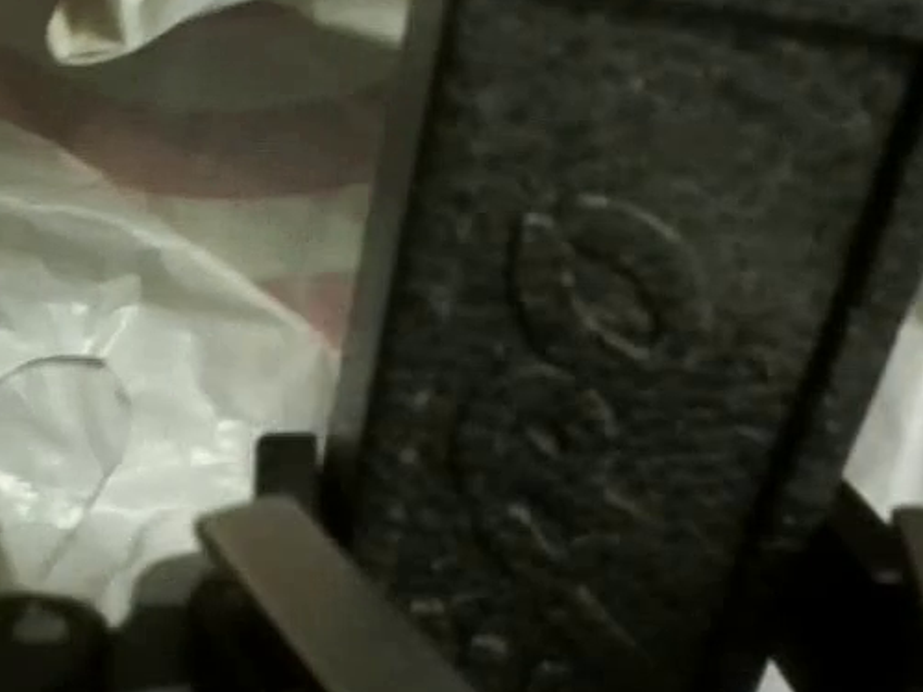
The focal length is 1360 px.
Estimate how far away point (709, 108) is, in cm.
12.7
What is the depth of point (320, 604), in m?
0.11
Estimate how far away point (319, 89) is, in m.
0.29
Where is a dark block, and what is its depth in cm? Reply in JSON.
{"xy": [701, 63], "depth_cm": 12.5}
